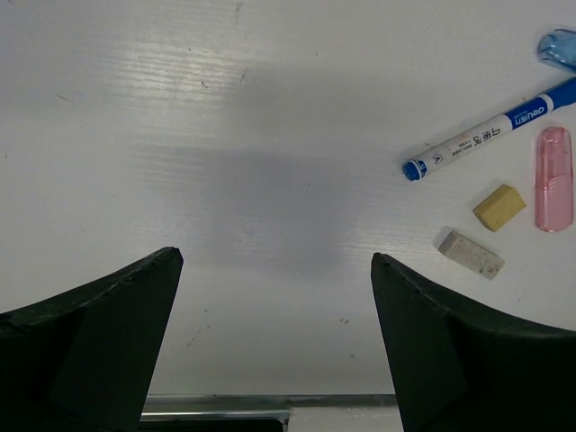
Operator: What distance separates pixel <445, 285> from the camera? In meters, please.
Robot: Estimated at 0.306 meters.
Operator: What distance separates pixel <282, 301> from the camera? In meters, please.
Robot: Estimated at 0.292 meters.
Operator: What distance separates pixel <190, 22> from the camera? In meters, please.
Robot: Estimated at 0.218 meters.
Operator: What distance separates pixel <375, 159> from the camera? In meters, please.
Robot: Estimated at 0.261 meters.
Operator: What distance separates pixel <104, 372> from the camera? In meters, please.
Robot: Estimated at 0.091 meters.
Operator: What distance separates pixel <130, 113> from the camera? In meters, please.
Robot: Estimated at 0.232 meters.
